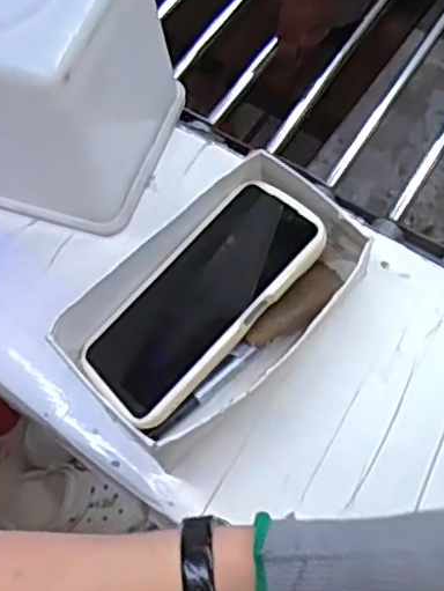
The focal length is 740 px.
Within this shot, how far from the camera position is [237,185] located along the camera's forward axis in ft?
1.627

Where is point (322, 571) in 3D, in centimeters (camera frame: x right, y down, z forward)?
(3.5, 9.6, 26.9)

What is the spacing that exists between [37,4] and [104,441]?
27.0cm

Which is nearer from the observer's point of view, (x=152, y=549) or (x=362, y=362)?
(x=152, y=549)

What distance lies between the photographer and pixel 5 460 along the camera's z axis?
4.246 feet

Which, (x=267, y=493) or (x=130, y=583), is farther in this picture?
(x=267, y=493)

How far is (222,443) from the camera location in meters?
0.463

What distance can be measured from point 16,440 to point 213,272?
0.899 meters

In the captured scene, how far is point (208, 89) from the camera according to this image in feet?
2.282

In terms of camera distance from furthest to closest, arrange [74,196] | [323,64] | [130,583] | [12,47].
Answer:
[323,64]
[74,196]
[12,47]
[130,583]

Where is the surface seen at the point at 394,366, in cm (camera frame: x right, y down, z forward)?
(11.0, 4.4, 47.5)

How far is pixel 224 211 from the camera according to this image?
498 mm

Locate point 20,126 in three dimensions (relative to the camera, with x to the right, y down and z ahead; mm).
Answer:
(-126, -105, 454)

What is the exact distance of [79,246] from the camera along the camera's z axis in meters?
0.534

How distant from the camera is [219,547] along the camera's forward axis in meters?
0.284

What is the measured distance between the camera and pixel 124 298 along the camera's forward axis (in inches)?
19.07

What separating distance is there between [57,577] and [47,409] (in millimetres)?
218

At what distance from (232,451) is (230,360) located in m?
0.055

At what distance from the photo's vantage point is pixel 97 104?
455mm

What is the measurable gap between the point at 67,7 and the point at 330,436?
302mm

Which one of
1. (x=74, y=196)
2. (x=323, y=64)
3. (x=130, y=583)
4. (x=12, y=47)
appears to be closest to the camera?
(x=130, y=583)

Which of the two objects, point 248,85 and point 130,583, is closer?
point 130,583
